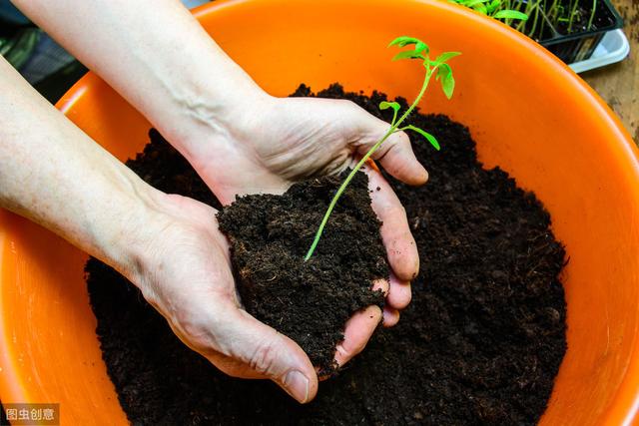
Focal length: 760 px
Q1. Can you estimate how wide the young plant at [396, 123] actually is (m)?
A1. Around 0.042 m across.

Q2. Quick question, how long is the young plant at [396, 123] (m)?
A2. Best guess, 0.155 m.

